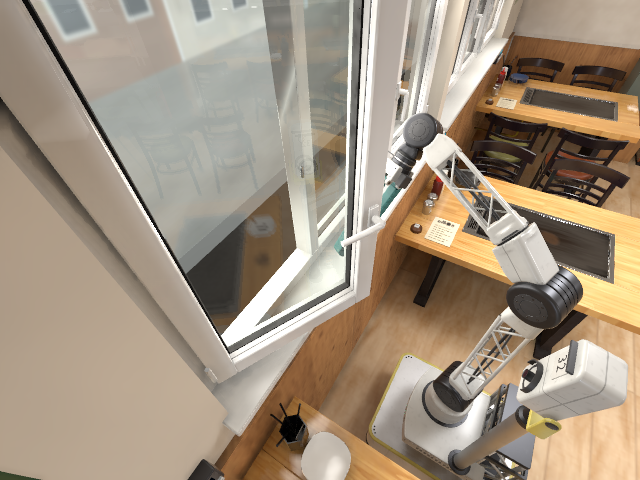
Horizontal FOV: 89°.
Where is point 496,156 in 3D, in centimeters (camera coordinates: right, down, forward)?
(158.0, -74.8, 291.0)

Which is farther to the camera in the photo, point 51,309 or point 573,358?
point 573,358

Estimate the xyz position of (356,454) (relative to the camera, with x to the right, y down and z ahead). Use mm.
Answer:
(135, 792, 1200)

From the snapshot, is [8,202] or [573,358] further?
[573,358]

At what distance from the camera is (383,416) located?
167.8 cm

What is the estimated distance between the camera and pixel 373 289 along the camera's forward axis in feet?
6.745

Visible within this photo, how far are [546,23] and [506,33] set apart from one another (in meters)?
0.629

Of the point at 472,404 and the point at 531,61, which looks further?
the point at 531,61

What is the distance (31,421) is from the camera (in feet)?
1.402

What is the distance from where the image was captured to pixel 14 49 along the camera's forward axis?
31.9cm

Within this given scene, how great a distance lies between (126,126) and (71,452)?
2.138m

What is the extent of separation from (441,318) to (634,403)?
1.145 metres

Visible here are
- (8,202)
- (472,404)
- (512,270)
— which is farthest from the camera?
(472,404)

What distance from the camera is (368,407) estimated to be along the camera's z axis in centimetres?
196.7

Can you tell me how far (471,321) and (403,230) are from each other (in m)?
0.934

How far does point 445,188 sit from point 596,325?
1.431 meters

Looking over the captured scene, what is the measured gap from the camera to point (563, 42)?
3426 millimetres

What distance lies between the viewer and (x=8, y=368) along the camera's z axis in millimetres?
379

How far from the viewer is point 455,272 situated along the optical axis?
8.592 ft

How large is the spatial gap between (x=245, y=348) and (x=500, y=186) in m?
2.030

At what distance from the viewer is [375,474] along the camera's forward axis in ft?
3.798

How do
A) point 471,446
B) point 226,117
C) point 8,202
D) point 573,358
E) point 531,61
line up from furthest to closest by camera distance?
point 531,61, point 226,117, point 471,446, point 573,358, point 8,202

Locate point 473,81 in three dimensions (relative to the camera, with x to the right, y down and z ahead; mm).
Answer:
(1134, -1171, 2402)
